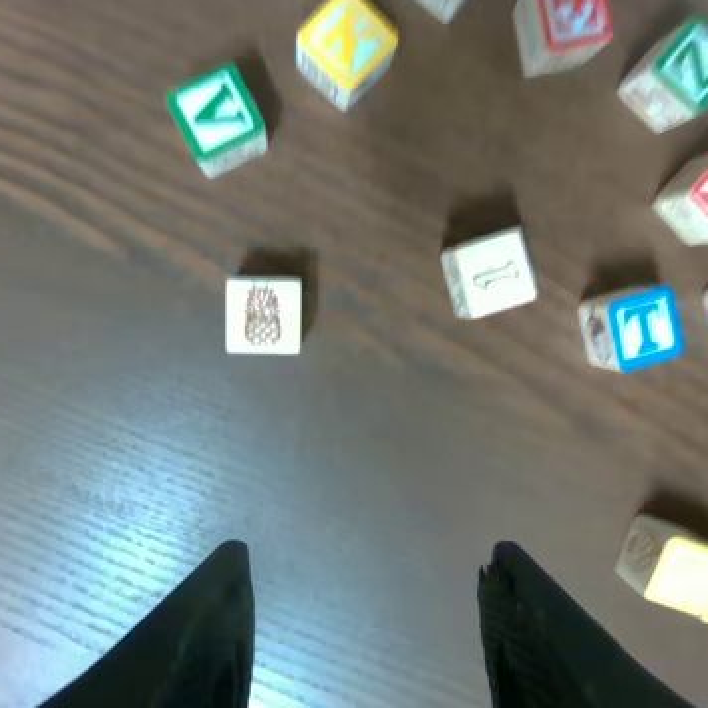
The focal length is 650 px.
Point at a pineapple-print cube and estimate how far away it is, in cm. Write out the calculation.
Pixel: (263, 299)
Edge pixels: (225, 316), (301, 316)
Span in pixels = 301 - 225 = 76 px
Actual span ≈ 3.0 cm
Depth = focal length × actual span / span in pixels = 650 × 3.0 / 76 = 25.7 cm
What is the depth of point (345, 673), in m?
0.309
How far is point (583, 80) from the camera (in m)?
0.296
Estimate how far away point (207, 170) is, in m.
0.269
